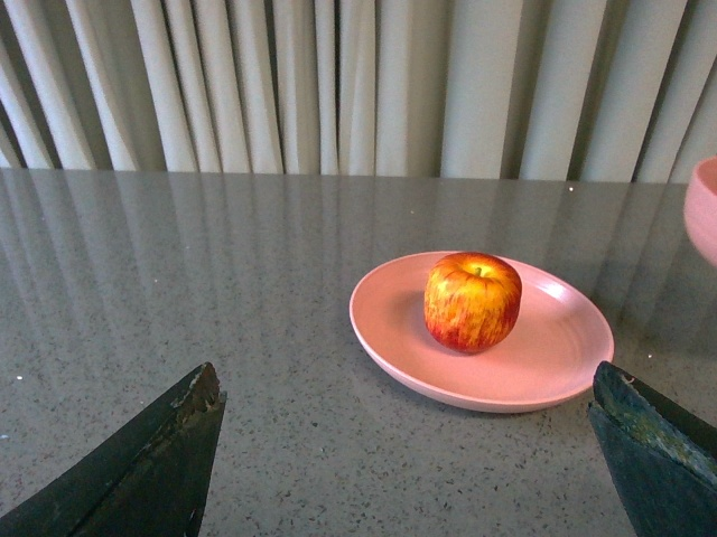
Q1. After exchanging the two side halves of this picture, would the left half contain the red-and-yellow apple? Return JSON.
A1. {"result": "yes"}

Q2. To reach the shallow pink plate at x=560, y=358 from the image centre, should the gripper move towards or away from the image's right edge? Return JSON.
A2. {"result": "towards"}

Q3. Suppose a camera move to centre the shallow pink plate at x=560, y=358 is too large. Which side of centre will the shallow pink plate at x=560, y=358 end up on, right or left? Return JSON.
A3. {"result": "left"}

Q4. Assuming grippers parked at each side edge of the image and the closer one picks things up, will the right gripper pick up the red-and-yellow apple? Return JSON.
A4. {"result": "yes"}

